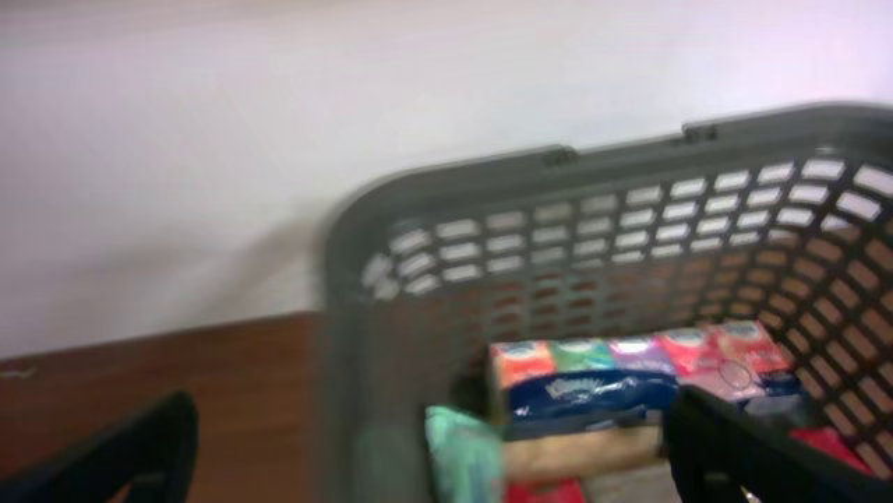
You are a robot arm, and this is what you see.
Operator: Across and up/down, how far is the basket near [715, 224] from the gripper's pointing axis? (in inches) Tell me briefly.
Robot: Move 8.7 inches to the right and 2.8 inches down.
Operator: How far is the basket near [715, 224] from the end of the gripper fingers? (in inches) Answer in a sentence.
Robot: The distance separating the basket from the fingertips is 14.2 inches.
